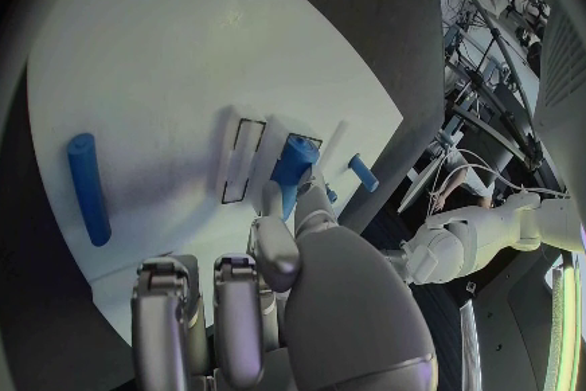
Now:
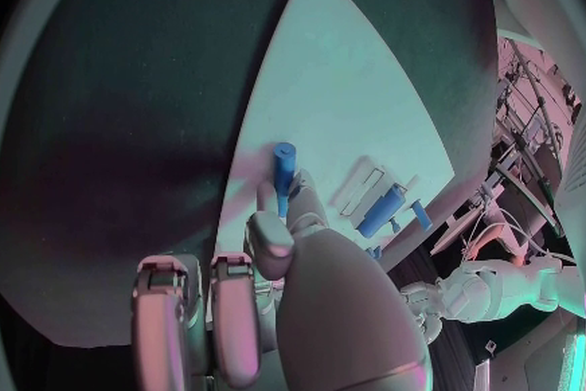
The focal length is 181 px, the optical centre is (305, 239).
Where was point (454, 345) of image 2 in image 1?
[436, 295]
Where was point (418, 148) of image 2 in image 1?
[331, 80]
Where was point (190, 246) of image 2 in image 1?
[72, 295]
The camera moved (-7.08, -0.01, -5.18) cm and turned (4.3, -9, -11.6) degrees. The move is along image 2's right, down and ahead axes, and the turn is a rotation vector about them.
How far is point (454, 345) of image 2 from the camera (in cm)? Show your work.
Same point in image 1: (436, 295)
Lens distortion: too large to triangulate
Estimated depth ~ 158.8 cm
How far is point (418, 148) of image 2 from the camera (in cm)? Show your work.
Same point in image 1: (331, 80)
Lens distortion: too large to triangulate
Estimated depth ~ 17.5 cm
